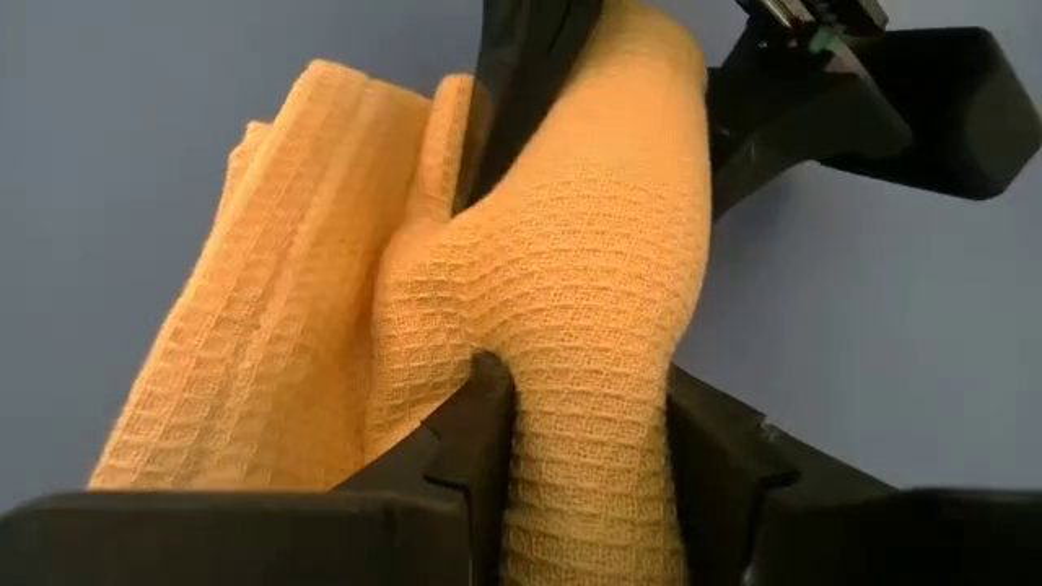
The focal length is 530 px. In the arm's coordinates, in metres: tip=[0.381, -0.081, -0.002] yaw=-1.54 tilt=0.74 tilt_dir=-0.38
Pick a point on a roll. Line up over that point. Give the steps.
Roll: at (570, 293)
Spot straight below the gripper: (574, 392)
Gap right in the image ≈ -0.013 m
Gap up in the image ≈ 0.011 m
Image right, in the arm's axes = (cos(yaw), sin(yaw)) = (cos(-1.54), sin(-1.54)) = (0.031, -1.000)
Image up, in the arm's axes = (-sin(yaw), cos(yaw)) = (1.000, 0.031)
Move = gap right × image right + gap up × image up = -0.013 × (0.031, -1.000) + 0.011 × (1.000, 0.031) = (0.011, 0.013) m
Goal = tip + move = (0.381, -0.081) + (0.011, 0.013) = (0.392, -0.068) m
Length of the move = √(0.011² + 0.013²) = 0.017 m
Lined up to begin with (within 0.02 m)? 0.017 < 0.02, so yes
